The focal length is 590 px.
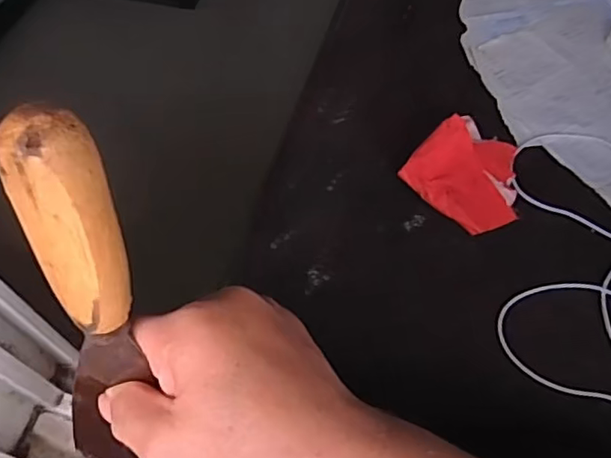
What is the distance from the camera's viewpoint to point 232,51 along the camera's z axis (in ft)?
6.317

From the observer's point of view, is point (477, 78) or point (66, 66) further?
point (66, 66)

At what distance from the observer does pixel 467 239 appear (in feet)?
1.783

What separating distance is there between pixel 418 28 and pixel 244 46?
1.305 meters

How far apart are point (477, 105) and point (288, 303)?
0.307 meters

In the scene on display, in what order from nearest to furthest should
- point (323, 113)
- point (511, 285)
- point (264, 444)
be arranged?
point (264, 444)
point (511, 285)
point (323, 113)

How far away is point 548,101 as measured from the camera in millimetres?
641

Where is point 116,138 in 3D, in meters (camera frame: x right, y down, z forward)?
(-0.636, -0.304, 1.971)

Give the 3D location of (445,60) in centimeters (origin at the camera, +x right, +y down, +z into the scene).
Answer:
(16.2, -19.5, 67.8)

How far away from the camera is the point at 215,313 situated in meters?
0.204

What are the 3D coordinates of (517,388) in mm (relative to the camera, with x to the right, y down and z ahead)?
(176, 132, 486)

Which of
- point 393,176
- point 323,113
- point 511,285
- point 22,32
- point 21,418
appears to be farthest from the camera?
point 22,32

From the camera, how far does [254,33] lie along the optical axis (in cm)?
191.5

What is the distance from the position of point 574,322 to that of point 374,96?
312 millimetres

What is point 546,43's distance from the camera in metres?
0.685

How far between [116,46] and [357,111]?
154.6 cm

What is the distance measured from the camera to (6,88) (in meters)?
1.845

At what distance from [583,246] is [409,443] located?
40.3 cm

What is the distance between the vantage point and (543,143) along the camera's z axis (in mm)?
611

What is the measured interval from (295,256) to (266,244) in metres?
0.032

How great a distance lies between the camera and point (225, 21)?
6.374 feet

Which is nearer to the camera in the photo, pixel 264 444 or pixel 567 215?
pixel 264 444

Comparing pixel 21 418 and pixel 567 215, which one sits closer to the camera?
pixel 21 418
